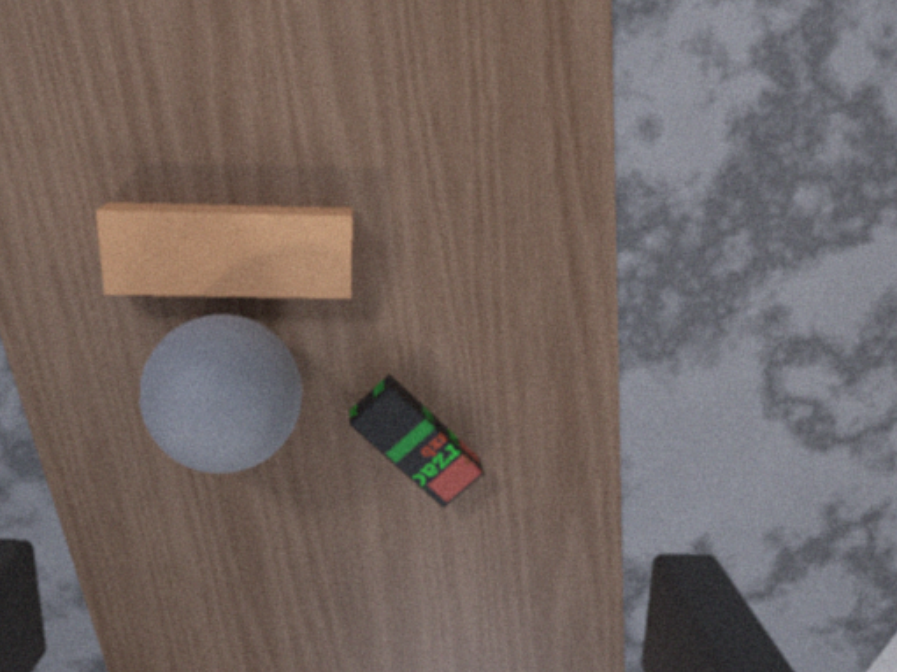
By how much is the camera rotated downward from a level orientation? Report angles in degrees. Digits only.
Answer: 69
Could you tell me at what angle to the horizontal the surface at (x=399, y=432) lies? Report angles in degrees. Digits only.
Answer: 0
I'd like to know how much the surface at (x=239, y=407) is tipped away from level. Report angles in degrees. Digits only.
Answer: 24
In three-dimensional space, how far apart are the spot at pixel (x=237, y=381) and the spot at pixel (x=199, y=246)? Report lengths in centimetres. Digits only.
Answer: 5
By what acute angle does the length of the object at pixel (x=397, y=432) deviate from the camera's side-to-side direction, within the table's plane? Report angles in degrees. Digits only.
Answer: 47
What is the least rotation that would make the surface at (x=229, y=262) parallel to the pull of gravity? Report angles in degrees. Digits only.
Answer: 90
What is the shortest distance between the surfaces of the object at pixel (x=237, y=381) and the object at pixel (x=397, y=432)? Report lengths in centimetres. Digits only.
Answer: 2
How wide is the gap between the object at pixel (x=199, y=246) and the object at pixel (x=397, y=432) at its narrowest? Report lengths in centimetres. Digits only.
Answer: 4
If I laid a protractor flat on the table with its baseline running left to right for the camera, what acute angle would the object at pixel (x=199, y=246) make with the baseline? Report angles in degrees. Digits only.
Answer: 3
